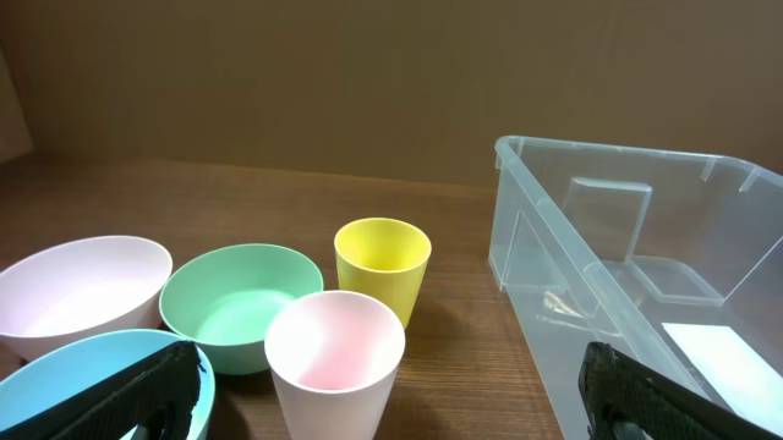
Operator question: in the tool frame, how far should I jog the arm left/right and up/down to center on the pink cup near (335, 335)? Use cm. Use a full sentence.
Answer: The in-plane displacement from the gripper axis to the pink cup near (335, 335) amounts to 3.7cm to the left and 11.2cm down.
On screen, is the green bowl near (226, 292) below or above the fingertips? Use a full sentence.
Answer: The green bowl near (226, 292) appears above the fingertips in the picture.
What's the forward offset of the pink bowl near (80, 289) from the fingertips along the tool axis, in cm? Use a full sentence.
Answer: In the pointing direction, the distance still to close between the jaws and the pink bowl near (80, 289) is 20.2cm.
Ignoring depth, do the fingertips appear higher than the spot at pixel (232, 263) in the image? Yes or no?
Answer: No.
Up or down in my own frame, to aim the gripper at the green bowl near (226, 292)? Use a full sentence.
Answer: In the gripper's frame, pointing straight at the green bowl near (226, 292) requires the gripper to move down.
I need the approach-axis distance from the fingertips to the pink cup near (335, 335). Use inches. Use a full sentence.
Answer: The pink cup near (335, 335) lies ahead of the gripper tips, along the gripper axis, by 5.2in.
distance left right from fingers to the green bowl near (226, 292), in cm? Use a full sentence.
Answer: The off-center distance of the green bowl near (226, 292) from the gripper centerline is 14.6cm to the left.
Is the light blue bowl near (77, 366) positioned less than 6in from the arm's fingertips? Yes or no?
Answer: no
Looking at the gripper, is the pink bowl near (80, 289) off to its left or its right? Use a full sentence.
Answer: Aligning the TCP with the pink bowl near (80, 289) requires a shift to the left.
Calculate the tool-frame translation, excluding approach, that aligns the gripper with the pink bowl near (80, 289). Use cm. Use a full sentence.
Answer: To center the pink bowl near (80, 289) on the tool axis, the gripper moves 26.5cm to the left and 12.6cm down.
